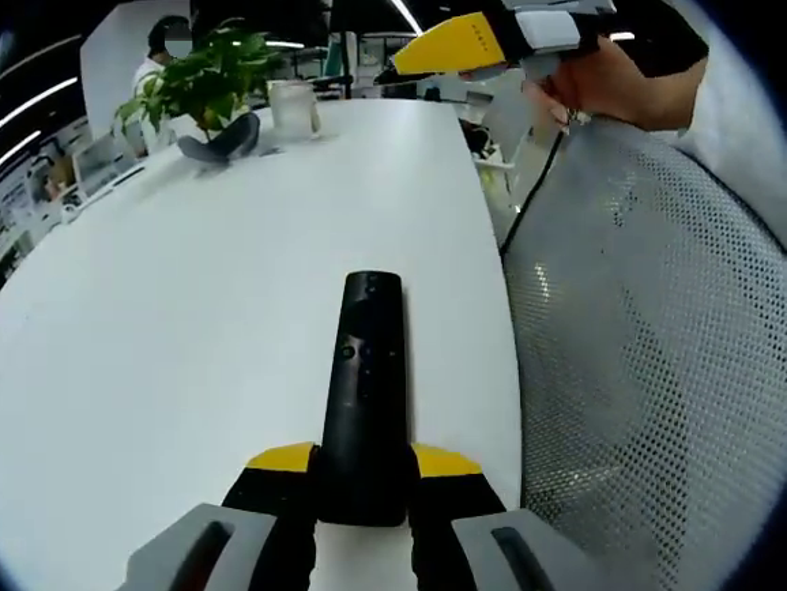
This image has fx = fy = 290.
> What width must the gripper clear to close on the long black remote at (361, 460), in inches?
about 1.4 in
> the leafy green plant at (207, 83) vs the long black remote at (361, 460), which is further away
the leafy green plant
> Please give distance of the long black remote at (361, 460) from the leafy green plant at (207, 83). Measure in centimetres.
about 64.1 cm
